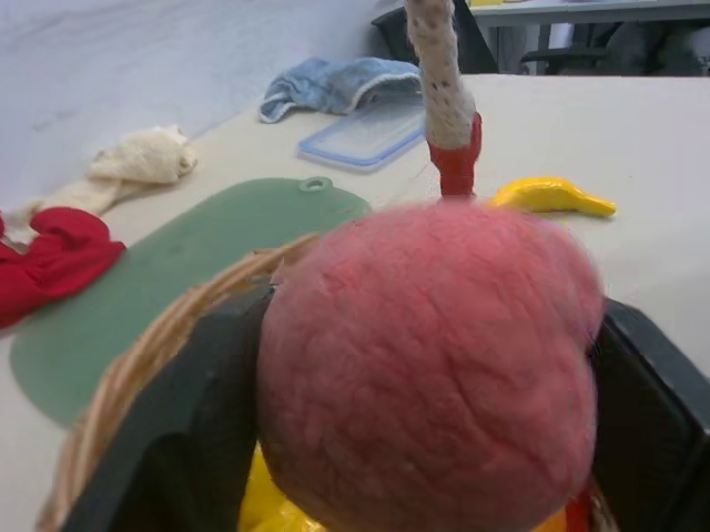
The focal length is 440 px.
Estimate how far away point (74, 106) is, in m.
0.642
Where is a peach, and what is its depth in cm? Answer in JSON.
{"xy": [433, 365], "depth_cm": 6.1}
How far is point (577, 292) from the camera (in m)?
0.067
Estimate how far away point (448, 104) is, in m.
0.157
